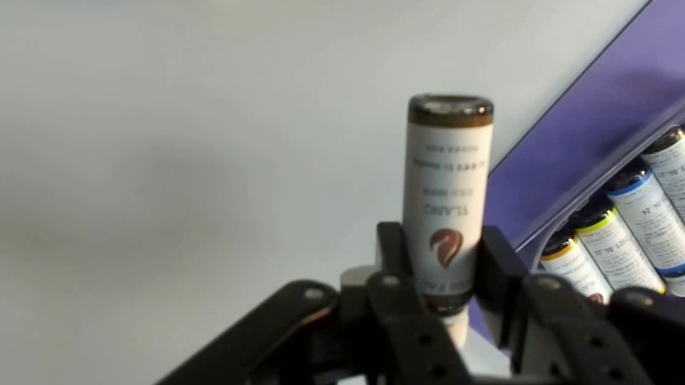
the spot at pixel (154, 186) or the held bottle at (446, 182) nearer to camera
the held bottle at (446, 182)
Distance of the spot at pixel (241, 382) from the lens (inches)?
3.6 inches
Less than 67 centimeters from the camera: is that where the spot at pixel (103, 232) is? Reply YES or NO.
YES
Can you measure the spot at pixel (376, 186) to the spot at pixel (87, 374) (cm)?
25.1 centimeters
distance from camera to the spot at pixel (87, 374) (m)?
0.382 meters
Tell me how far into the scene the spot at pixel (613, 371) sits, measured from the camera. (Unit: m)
0.089 meters
